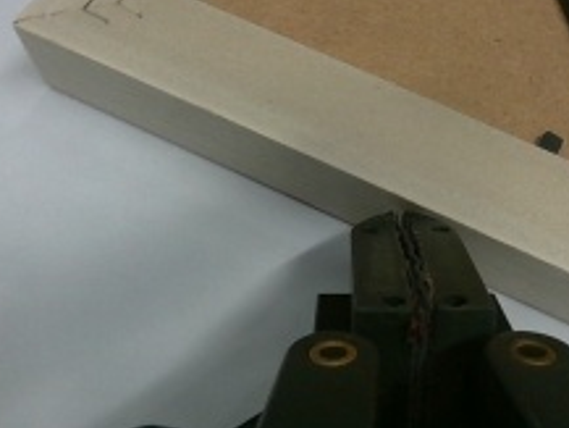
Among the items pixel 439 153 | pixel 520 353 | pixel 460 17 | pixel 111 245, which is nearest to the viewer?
pixel 520 353

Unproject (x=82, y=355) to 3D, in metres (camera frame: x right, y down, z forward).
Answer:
(-0.050, 0.035, 0.146)

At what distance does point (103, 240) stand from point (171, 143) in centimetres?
3.4

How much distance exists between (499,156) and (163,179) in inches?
3.64

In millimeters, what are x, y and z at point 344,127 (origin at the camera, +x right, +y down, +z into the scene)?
(15, -20, 135)

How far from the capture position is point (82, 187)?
167mm

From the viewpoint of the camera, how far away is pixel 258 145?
0.491 ft

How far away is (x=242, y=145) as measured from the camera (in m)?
0.153

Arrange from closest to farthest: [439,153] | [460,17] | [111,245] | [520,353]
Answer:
[520,353] → [439,153] → [111,245] → [460,17]

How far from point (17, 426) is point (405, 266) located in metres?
0.104

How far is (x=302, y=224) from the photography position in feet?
0.527

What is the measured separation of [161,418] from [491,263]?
8.7cm

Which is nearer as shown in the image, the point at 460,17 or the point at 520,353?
the point at 520,353

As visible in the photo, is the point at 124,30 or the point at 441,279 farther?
the point at 124,30

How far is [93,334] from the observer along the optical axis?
0.486 feet

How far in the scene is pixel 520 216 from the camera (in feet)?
0.394

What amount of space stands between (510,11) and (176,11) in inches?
4.22

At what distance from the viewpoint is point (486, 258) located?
0.416ft

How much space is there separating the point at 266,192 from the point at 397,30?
0.227ft

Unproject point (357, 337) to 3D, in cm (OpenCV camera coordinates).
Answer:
(1.0, 1.7, 7.5)

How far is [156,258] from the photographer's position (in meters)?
0.157

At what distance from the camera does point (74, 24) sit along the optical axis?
0.529 ft

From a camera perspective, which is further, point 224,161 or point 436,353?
point 224,161
